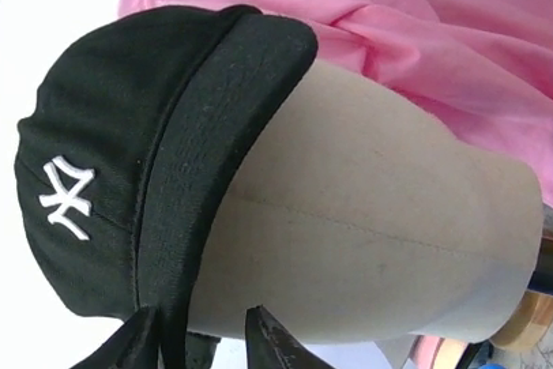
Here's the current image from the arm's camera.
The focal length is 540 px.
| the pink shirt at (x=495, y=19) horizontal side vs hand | Right |
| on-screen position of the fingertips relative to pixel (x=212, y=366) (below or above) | Above |
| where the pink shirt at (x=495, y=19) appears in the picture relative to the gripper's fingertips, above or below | Above |
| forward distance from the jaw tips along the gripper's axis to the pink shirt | 0.36 m |
